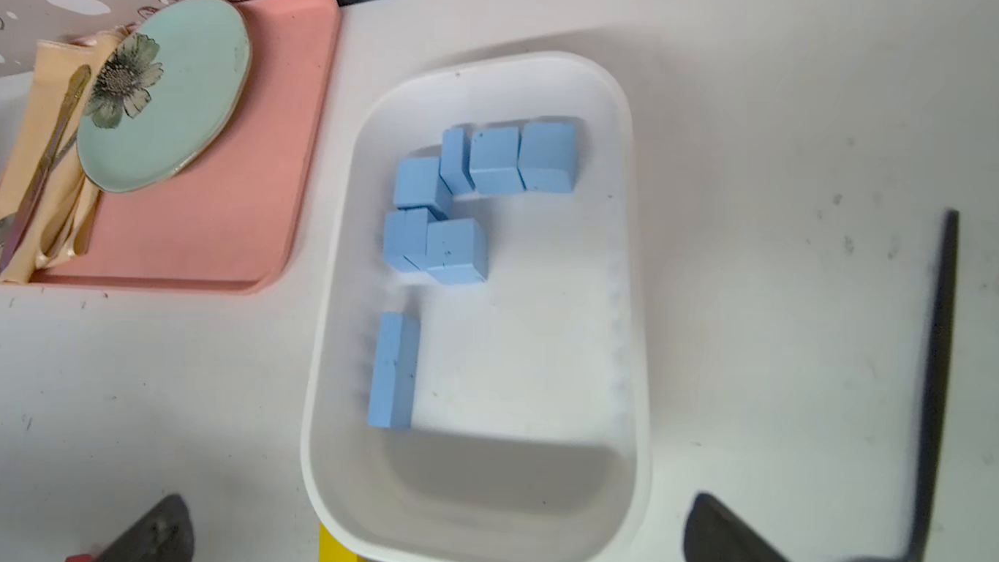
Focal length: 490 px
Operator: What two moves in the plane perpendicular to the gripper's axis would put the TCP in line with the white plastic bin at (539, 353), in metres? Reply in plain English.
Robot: Shift 0.057 m to the right and 0.095 m down.
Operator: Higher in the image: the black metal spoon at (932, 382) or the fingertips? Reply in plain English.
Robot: In the image, the black metal spoon at (932, 382) appears higher than the fingertips.
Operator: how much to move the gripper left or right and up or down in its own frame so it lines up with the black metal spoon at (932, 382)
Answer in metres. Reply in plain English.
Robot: To line the gripper up with the black metal spoon at (932, 382) in its own frame, it should move 0.221 m to the right and 0.065 m down.
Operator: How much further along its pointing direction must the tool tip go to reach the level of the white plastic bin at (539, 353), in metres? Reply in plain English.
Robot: About 0.166 m.
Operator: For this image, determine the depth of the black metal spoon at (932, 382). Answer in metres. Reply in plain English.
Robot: It's about 0.222 m away.
